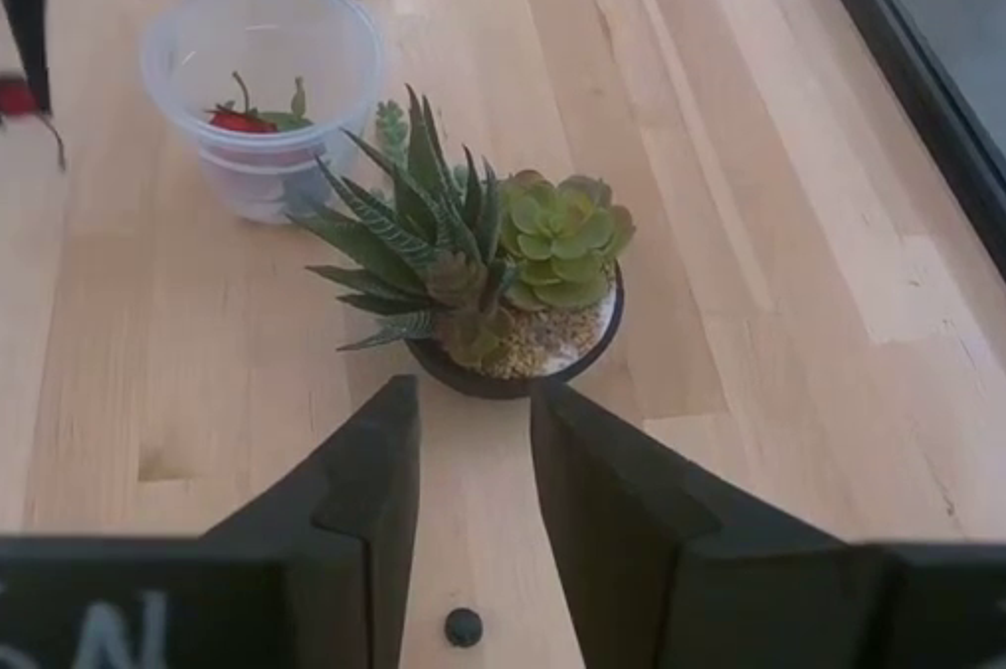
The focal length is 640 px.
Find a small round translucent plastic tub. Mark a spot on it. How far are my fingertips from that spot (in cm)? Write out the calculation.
Where the fingertips would meet: pixel (480, 422), depth: about 10.9 cm
Small round translucent plastic tub: pixel (268, 26), depth: about 33.1 cm
Forward = object depth - fingertip depth = 33.1 - 10.9 = 22.2 cm
Right of the fingertips: about -8.8 cm
Down from the fingertips: about -16.8 cm
Straight-line distance = sqrt(forward^2 + right^2 + down^2) = sqrt(22.2^2 + (-8.8)^2 + (-16.8)^2) = 29.2 cm
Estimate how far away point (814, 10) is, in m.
0.47
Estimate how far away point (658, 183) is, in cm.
37.9
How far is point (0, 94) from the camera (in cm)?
28.8
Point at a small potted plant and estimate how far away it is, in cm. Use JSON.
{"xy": [488, 280], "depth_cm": 23.6}
